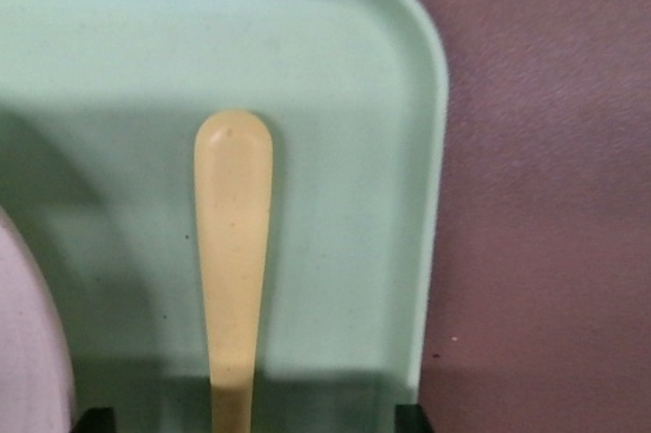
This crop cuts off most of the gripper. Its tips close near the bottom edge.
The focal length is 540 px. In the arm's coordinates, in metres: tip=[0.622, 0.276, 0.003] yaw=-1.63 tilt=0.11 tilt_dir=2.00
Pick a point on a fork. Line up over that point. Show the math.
Fork: at (233, 267)
Where the gripper would land: (256, 422)
Offset right in the image ≈ -0.004 m
Offset up in the image ≈ 0.051 m
Image right, in the arm's axes = (cos(yaw), sin(yaw)) = (cos(-1.63), sin(-1.63)) = (-0.059, -0.998)
Image up, in the arm's axes = (-sin(yaw), cos(yaw)) = (0.998, -0.059)
Move = offset right × image right + offset up × image up = -0.004 × (-0.059, -0.998) + 0.051 × (0.998, -0.059) = (0.051, 0.001) m
Goal = tip + move = (0.622, 0.276) + (0.051, 0.001) = (0.673, 0.277) m
Length of the move = √(0.051² + 0.001²) = 0.051 m
Lined up before moving (within 0.02 m)? 0.051 ≥ 0.02, so no
